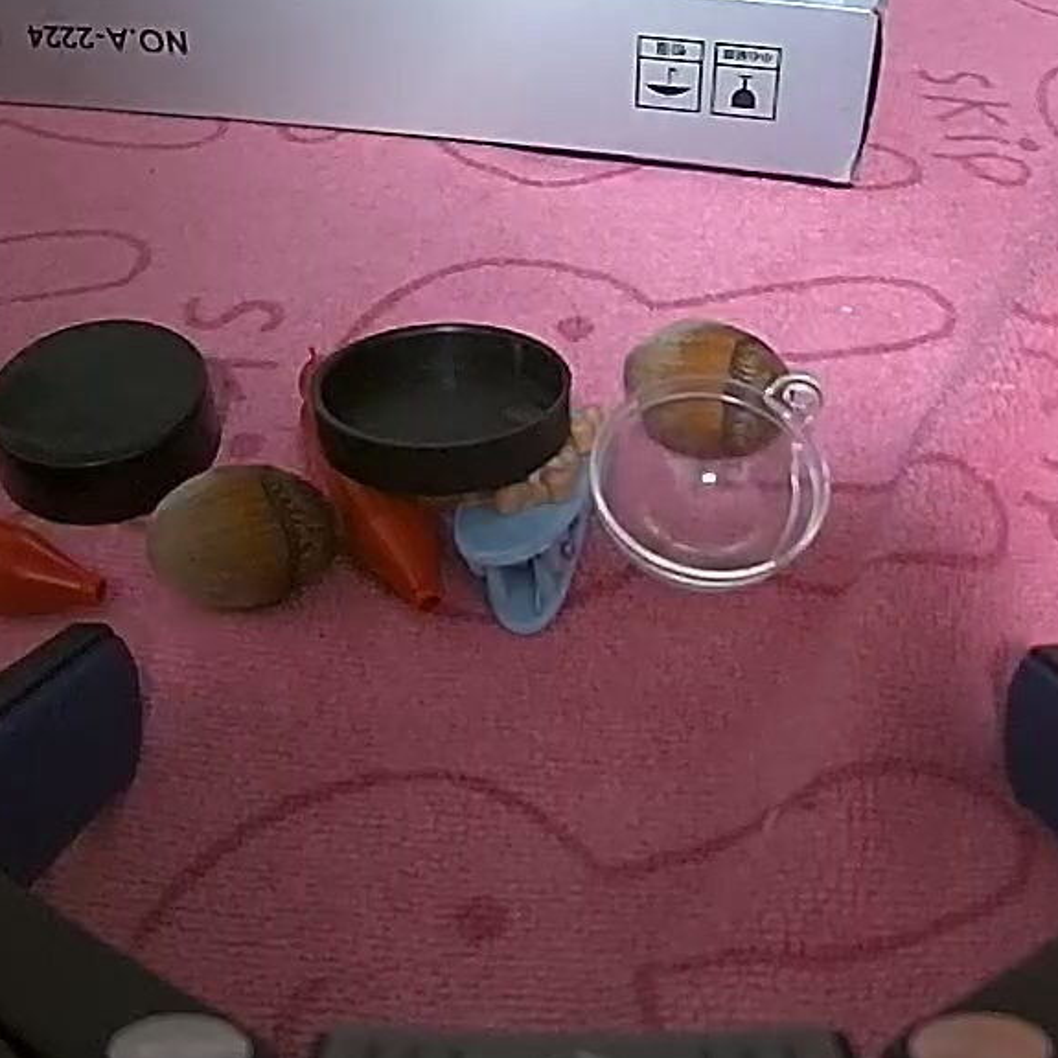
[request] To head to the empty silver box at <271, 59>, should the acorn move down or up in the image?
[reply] up
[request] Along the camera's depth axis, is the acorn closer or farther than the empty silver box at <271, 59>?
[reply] closer
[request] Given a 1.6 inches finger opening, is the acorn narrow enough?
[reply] Yes
